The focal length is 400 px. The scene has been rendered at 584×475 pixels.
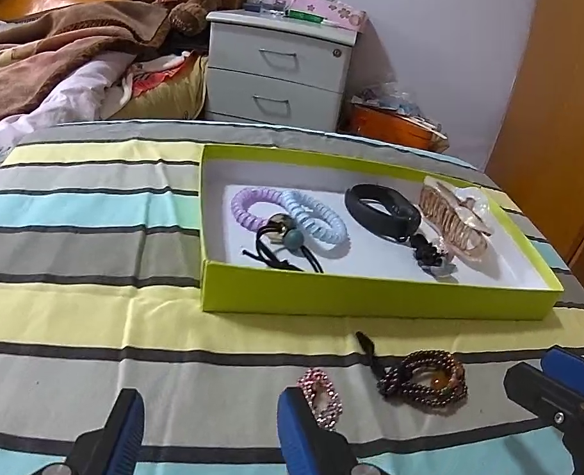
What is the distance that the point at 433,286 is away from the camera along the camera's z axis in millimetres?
222

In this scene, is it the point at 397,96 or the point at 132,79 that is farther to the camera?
the point at 397,96

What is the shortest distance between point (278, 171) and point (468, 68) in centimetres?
135.9

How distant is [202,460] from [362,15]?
1.374 meters

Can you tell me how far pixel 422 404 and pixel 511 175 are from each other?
1239mm

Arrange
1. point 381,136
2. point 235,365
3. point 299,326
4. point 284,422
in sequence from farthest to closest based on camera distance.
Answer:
point 381,136 → point 299,326 → point 235,365 → point 284,422

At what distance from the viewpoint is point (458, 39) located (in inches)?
49.97

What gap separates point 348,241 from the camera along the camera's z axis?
28.7cm

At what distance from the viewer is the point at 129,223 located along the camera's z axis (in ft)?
0.839

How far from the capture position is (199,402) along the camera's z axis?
163 mm

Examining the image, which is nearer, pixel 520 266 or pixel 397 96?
pixel 520 266

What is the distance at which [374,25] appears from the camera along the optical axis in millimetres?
1308

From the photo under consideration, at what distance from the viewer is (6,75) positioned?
70.1cm

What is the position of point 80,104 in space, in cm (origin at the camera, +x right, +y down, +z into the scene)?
(-36.0, -25.2, 60.4)

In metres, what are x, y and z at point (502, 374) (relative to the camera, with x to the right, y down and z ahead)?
(0.143, 0.081, 0.222)

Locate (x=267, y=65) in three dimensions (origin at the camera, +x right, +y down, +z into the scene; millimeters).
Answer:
(-46, -481, 1025)

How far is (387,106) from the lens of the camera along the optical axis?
4.424ft

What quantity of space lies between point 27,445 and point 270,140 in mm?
362

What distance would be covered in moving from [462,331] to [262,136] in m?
0.283

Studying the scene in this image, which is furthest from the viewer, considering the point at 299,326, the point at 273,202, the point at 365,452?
the point at 273,202

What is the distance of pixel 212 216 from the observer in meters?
0.276

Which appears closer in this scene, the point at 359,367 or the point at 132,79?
the point at 359,367

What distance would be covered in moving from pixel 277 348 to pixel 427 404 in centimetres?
8.8
